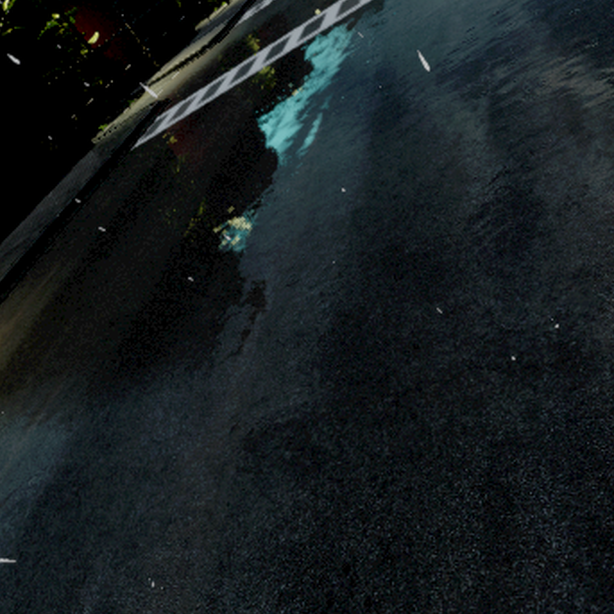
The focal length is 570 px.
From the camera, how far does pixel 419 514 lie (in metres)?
3.63

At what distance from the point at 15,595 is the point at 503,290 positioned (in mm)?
5237

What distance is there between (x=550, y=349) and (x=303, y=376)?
2.25 meters

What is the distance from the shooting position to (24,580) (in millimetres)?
5531

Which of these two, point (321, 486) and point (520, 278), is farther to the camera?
point (520, 278)

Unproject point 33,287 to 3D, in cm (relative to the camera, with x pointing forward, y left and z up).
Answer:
(1384, 651, 47)

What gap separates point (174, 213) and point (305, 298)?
619 centimetres

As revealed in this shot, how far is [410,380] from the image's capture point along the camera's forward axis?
179 inches

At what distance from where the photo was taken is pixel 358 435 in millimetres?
4420

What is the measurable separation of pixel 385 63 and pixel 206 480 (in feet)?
29.5

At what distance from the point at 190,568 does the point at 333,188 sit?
535 centimetres

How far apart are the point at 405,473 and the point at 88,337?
6.84 meters

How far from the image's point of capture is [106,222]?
1447cm

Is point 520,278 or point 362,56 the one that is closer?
point 520,278

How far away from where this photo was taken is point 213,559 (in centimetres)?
436

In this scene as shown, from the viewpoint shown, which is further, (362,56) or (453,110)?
(362,56)

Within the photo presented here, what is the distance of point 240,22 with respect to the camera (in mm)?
31659

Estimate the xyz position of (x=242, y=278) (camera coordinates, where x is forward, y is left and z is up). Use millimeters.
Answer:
(7661, 851, 383)

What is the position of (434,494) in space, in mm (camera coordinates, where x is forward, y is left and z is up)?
(3678, -823, -1212)

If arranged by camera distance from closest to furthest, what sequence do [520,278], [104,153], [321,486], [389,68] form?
[321,486]
[520,278]
[389,68]
[104,153]

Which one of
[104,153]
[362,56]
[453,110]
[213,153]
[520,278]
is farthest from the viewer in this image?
[104,153]

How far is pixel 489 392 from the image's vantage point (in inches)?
158

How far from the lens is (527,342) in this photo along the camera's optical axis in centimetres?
414
